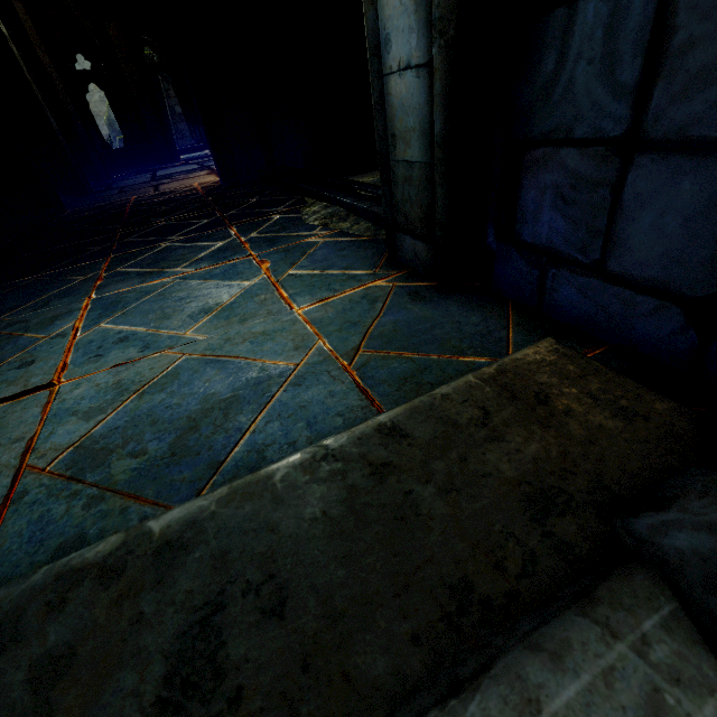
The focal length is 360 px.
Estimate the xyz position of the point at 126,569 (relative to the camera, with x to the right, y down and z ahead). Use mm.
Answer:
(-425, 386, 655)

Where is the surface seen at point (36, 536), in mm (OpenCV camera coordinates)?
(-836, 461, 930)

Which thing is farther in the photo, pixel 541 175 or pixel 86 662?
pixel 541 175

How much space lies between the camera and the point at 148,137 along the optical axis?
1262 cm

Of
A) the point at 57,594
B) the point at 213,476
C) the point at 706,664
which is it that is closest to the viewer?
the point at 706,664

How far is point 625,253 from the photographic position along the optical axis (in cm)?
111

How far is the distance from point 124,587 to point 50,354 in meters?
1.64

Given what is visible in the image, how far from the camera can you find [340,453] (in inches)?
31.7

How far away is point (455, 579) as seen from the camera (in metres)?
0.57

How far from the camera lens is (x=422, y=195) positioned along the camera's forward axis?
68.1 inches

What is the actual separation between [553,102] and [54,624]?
69.9 inches

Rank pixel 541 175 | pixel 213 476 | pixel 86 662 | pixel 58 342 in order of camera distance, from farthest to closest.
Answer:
1. pixel 58 342
2. pixel 541 175
3. pixel 213 476
4. pixel 86 662

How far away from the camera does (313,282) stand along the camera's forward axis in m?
2.10

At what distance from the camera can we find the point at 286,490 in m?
0.75

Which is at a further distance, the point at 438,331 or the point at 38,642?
the point at 438,331

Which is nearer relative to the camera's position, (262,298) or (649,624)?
(649,624)

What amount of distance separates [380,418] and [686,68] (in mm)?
1096

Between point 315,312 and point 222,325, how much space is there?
0.48m

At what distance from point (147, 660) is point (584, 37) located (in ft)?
5.62

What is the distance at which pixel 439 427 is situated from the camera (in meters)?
0.82

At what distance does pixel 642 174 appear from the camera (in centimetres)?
99

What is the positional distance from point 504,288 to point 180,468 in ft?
4.82

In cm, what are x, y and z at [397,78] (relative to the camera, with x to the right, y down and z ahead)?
(17, -124, 159)
